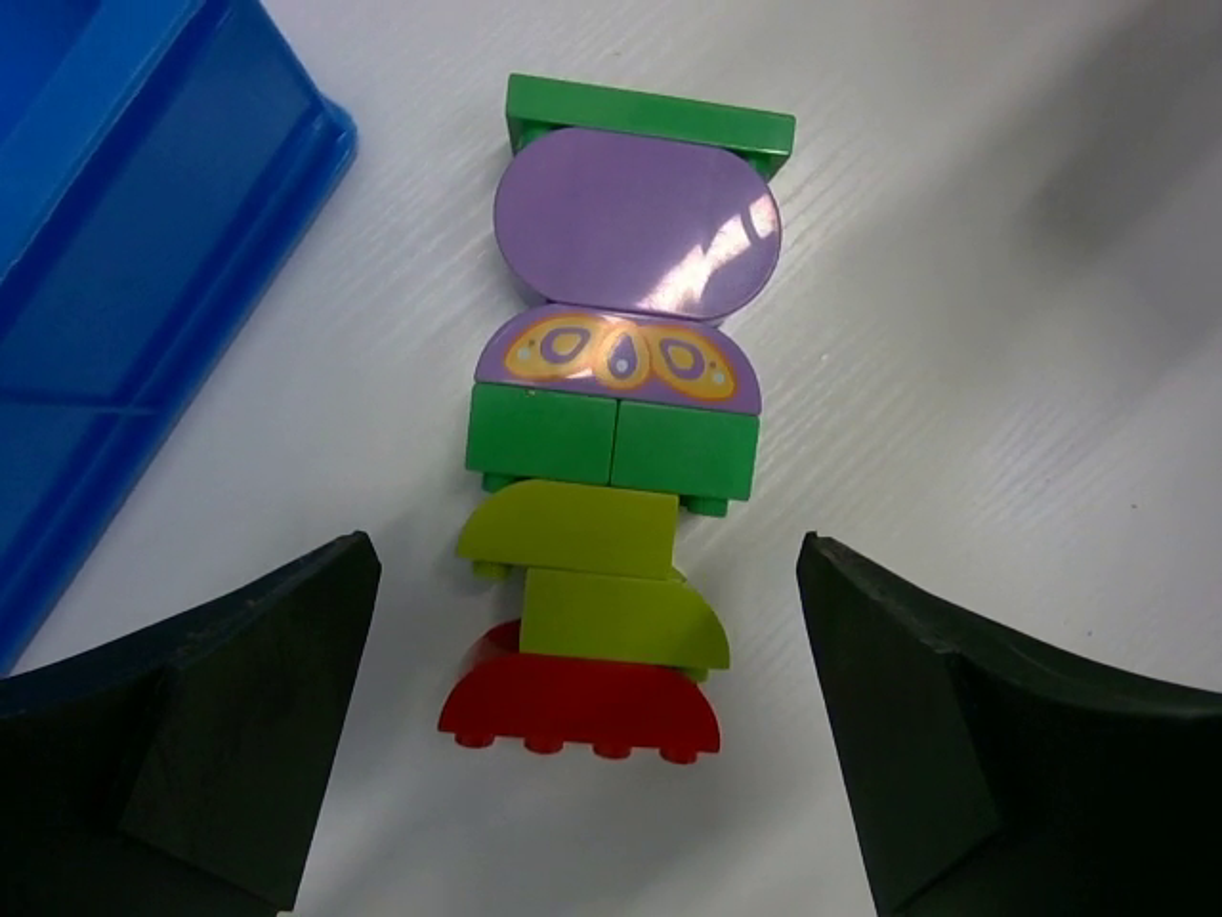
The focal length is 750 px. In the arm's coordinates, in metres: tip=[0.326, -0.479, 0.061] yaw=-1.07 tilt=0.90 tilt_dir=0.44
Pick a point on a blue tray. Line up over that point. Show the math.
Blue tray: pixel (172, 144)
Where the gripper would land: (582, 546)
Error right in the picture ≈ -0.072 m
Error up in the picture ≈ 0.074 m
Picture right, in the arm's axes = (cos(yaw), sin(yaw)) = (cos(-1.07), sin(-1.07)) = (0.480, -0.877)
Picture up, in the arm's axes = (-sin(yaw), cos(yaw)) = (0.877, 0.480)
Move = error right × picture right + error up × picture up = -0.072 × (0.480, -0.877) + 0.074 × (0.877, 0.480) = (0.030, 0.099) m
Target = tip + move = (0.326, -0.479) + (0.030, 0.099) = (0.356, -0.380) m
Distance to move = √(0.030² + 0.099²) = 0.103 m
Already lined up (within 0.02 m)? 0.103 ≥ 0.02, so no
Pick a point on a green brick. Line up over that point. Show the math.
Green brick: pixel (541, 104)
Where the gripper would land: (582, 546)
Error right in the picture ≈ -0.008 m
Error up in the picture ≈ 0.096 m
Picture right, in the arm's axes = (cos(yaw), sin(yaw)) = (cos(-1.07), sin(-1.07)) = (0.480, -0.877)
Picture up, in the arm's axes = (-sin(yaw), cos(yaw)) = (0.877, 0.480)
Move = error right × picture right + error up × picture up = -0.008 × (0.480, -0.877) + 0.096 × (0.877, 0.480) = (0.080, 0.053) m
Target = tip + move = (0.326, -0.479) + (0.080, 0.053) = (0.406, -0.426) m
Distance to move = √(0.080² + 0.053²) = 0.096 m
Already lined up (within 0.02 m)? 0.096 ≥ 0.02, so no
